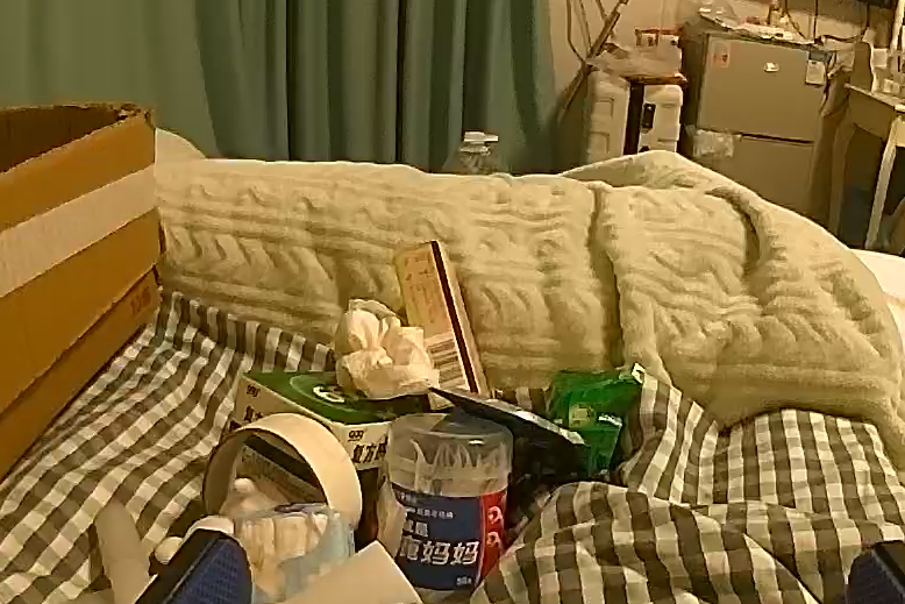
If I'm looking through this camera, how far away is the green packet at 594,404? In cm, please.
That's 43.5 centimetres.
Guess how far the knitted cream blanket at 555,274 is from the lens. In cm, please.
Roughly 49.9 centimetres.
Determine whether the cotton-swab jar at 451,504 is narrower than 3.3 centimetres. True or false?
False.
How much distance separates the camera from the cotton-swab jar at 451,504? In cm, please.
Close to 32.5 centimetres.
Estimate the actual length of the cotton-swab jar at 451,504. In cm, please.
around 9.4 centimetres
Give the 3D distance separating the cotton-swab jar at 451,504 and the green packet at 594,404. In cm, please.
Just about 13.7 centimetres.
